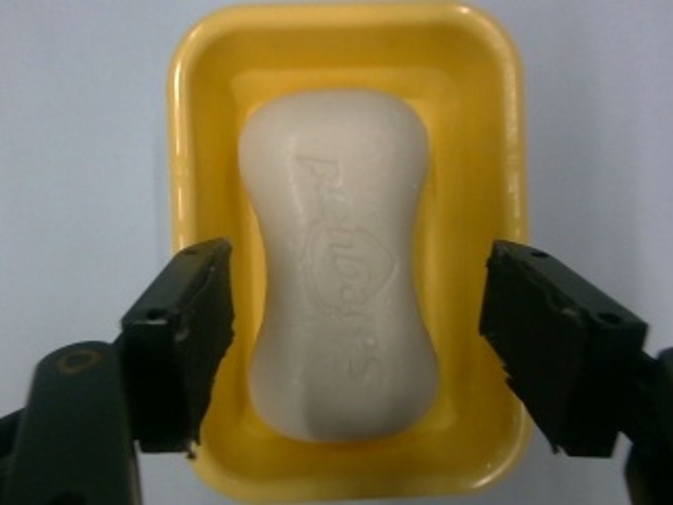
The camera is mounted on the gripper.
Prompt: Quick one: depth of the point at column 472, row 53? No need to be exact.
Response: 0.12 m

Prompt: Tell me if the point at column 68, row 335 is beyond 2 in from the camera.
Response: yes

